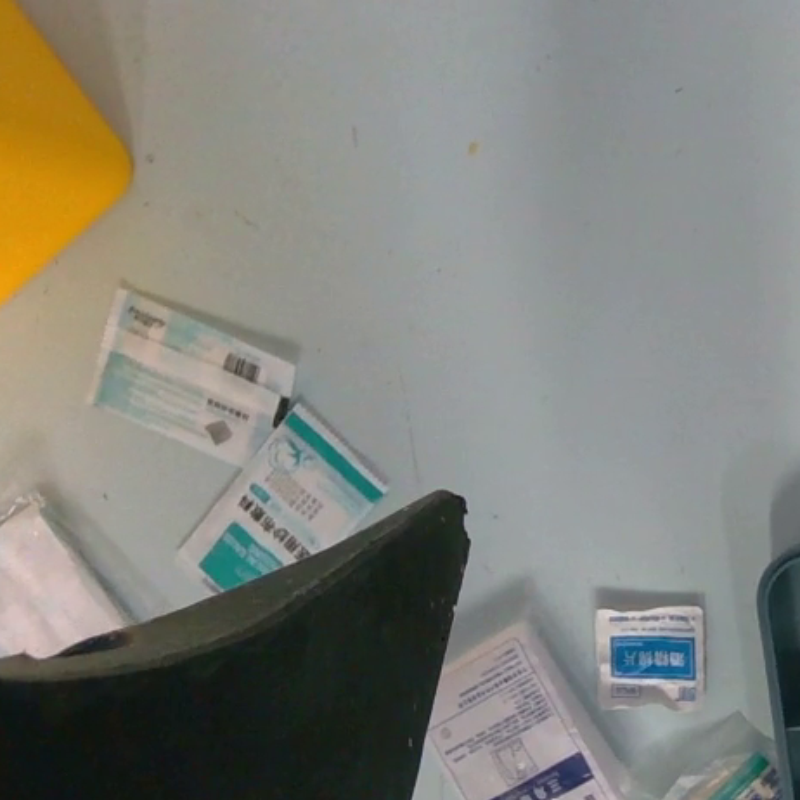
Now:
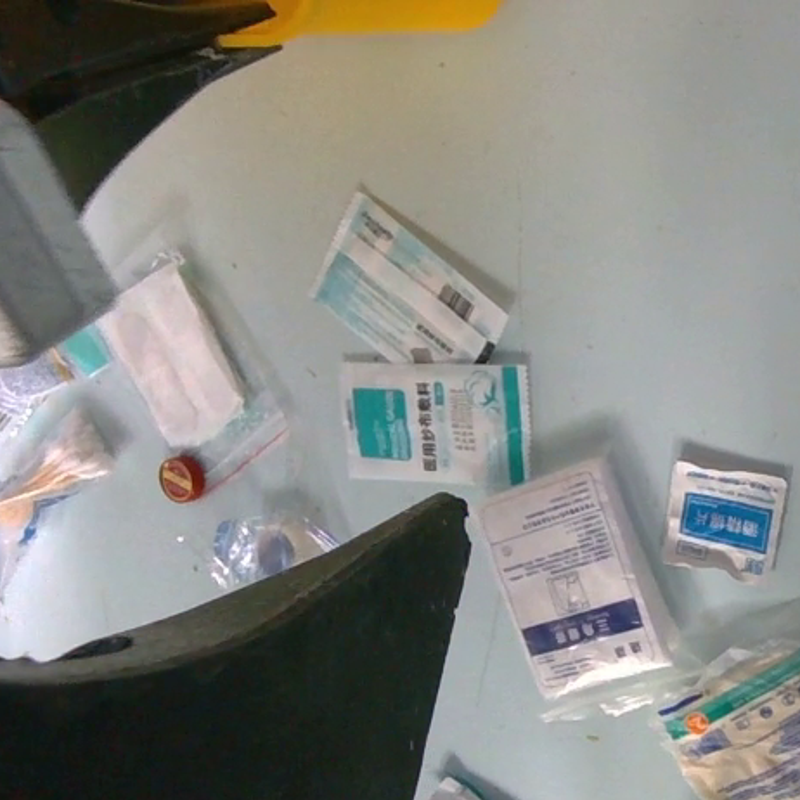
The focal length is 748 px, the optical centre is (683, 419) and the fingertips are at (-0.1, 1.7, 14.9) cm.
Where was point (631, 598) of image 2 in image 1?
[577, 752]
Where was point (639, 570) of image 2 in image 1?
[580, 722]
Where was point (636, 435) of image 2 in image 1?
[554, 592]
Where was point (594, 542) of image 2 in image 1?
[532, 706]
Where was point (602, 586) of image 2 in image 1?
[547, 746]
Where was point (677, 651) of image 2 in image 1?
[631, 793]
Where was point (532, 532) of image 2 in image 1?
[468, 709]
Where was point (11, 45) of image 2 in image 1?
out of view
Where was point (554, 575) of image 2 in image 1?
[498, 747]
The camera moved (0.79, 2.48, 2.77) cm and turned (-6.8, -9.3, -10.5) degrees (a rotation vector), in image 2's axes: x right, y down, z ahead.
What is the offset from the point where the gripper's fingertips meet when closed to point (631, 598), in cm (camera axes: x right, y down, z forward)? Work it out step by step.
Match in image 1: (577, 752)
Lens distortion: small, but there's too little parallax to triangulate reliably
Depth ≈ 32.2 cm
Right of the camera = (x - centre x) · depth / focal length = (631 - 683) · 32.2 / 748 = -2.2 cm
Down from the camera = (y - centre y) · depth / focal length = (598 - 419) · 32.2 / 748 = 7.7 cm
Offset = (right, down, depth) - fingertips = (-2.2, 7.7, 32.2) - (-0.1, 1.7, 14.9) = (-2.1, 6.0, 17.3) cm
Between the fingers? no
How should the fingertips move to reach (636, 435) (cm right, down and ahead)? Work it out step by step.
Match in image 1: (554, 592)
Lens distortion: small
With the camera's turn undone = (554, 592) rotated by (6.8, 9.3, 10.5) degrees = (657, 484)
Parallax in y = 484 - 435 = 49 px
Pixels from centre = 484 - 419 = 65 px
Depth = (focal length · move down - pixels from centre · move ahead) / parallax = (748 · 2.48 - 65 · 2.77) / 49 = (1855.04 - 180.05) / 49 = 1674.99 / 49 = 34.2 cm
Right of the camera = (x - centre x) · depth / focal length = (636 - 683) · 34.2 / 748 = -2.1 cm
Down from the camera = (y - centre y) · depth / focal length = (435 - 419) · 34.2 / 748 = 0.7 cm
Offset = (right, down, depth) - fingertips = (-2.1, 0.7, 34.2) - (-0.1, 1.7, 14.9) = (-2.0, -1.0, 19.3) cm
Between the fingers? no
